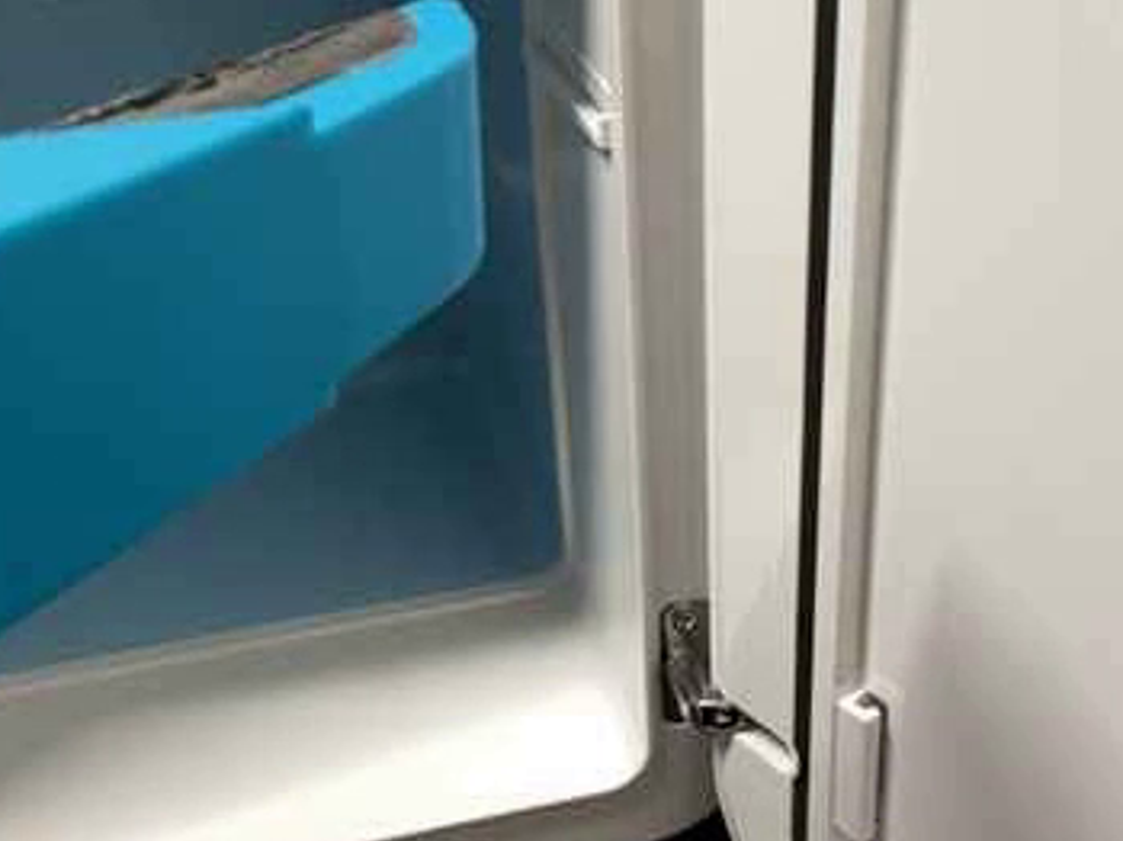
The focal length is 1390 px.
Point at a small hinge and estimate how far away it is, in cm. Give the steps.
Position in the image: (694, 704)
Edges: (667, 605), (710, 730)
Span in pixels = sqrt((710 - 667)^2 + (730 - 605)^2) = 132 px
True span ≈ 2.9 cm
Depth = focal length * true span / span in pixels = 1390 * 2.9 / 132 = 30.5 cm
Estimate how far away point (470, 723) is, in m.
0.35
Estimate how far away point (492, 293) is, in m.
0.44
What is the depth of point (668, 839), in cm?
34.8
